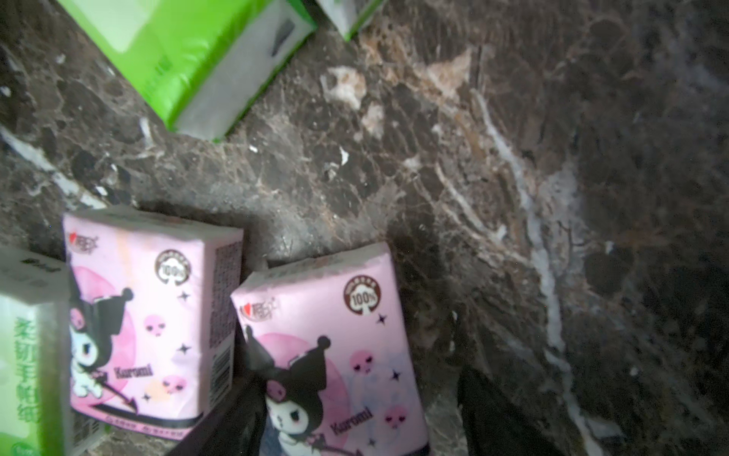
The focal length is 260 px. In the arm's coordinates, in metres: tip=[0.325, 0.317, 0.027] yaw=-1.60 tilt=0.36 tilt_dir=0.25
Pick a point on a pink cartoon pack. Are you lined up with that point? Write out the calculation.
Pink cartoon pack: at (327, 347)
Going straight down, the gripper lands at: (362, 380)
Error right in the image ~ -0.010 m
Error up in the image ~ 0.020 m
Image right, in the arm's axes = (cos(yaw), sin(yaw)) = (cos(-1.60), sin(-1.60)) = (-0.029, -1.000)
Image up, in the arm's axes = (-sin(yaw), cos(yaw)) = (1.000, -0.029)
Move = error right * image right + error up * image up = -0.010 * (-0.029, -1.000) + 0.020 * (1.000, -0.029) = (0.020, 0.009) m
Target = tip + move = (0.325, 0.317) + (0.020, 0.009) = (0.345, 0.326) m
Distance to move = sqrt(0.020**2 + 0.009**2) = 0.022 m
Lined up (within 0.02 m)? 0.022 >= 0.02, so no
